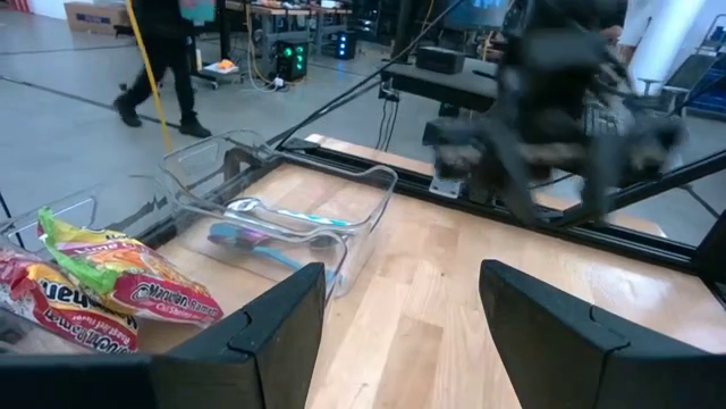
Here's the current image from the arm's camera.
Please report the distance between the lens and the packet near [125, 274]. -> 25.9 centimeters
If I wanted my jaws lined up with the packet near [125, 274], how far would I slide sideways? -> 18.2 centimeters left
What vertical correction in the tool frame aligns the tool tip with the packet near [125, 274]? -> 7.7 centimeters down
